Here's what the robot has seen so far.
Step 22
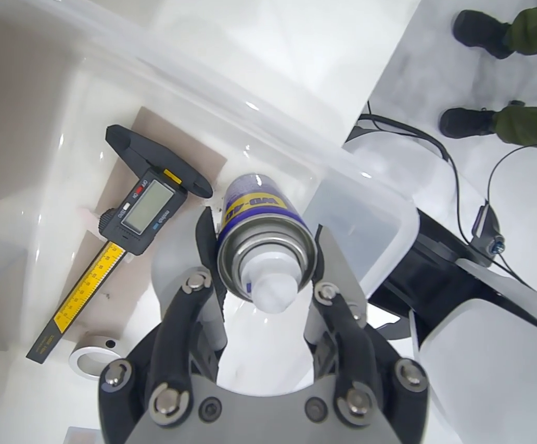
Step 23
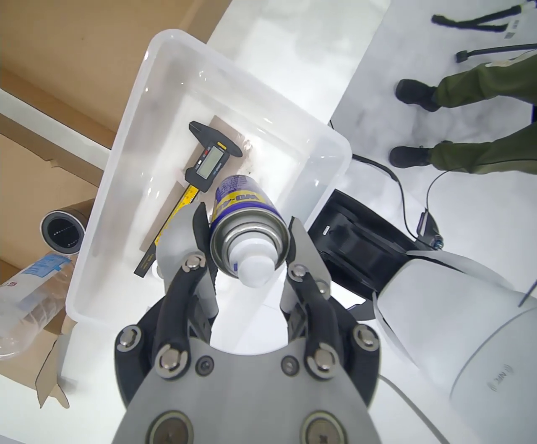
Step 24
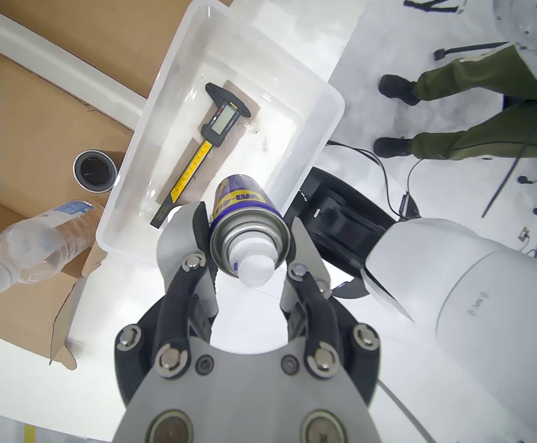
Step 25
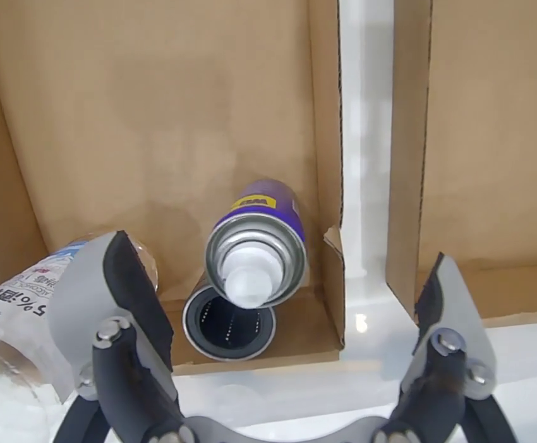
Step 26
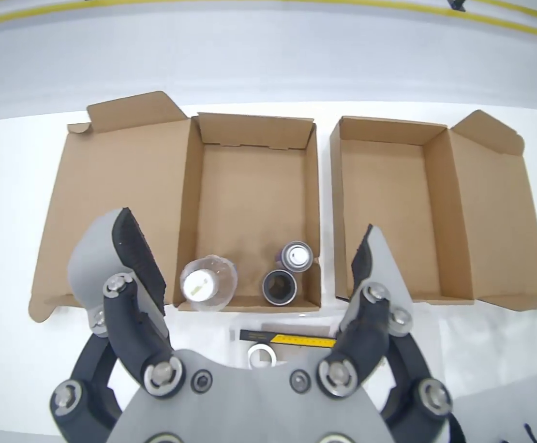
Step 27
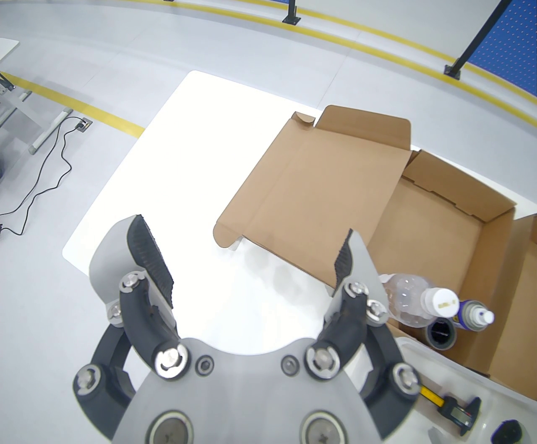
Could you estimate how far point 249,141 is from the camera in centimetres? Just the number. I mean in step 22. 17.7
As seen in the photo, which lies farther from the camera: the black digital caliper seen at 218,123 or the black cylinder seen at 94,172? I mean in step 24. black digital caliper
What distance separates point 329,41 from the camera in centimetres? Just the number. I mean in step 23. 24.1
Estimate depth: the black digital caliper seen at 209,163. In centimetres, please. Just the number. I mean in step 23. 25.2
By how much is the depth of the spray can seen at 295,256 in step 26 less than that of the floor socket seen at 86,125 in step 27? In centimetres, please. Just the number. 122.1
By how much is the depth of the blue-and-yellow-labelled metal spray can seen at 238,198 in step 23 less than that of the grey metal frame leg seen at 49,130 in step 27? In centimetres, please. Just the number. 142.1
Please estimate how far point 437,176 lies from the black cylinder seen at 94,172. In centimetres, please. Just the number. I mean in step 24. 170.9
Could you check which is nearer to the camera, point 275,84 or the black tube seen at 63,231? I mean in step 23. black tube seen at 63,231
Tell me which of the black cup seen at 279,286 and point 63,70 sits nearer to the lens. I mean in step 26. black cup seen at 279,286
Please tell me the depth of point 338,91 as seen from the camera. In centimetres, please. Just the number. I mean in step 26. 148.7
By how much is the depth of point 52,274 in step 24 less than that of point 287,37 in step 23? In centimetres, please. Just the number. 3.6
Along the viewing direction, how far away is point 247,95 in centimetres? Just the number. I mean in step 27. 51.8
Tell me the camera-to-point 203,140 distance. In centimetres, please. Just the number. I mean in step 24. 30.6
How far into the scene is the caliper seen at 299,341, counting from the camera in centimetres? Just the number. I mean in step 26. 38.3
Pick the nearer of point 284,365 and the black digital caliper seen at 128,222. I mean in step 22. black digital caliper seen at 128,222
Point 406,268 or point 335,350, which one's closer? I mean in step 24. point 335,350
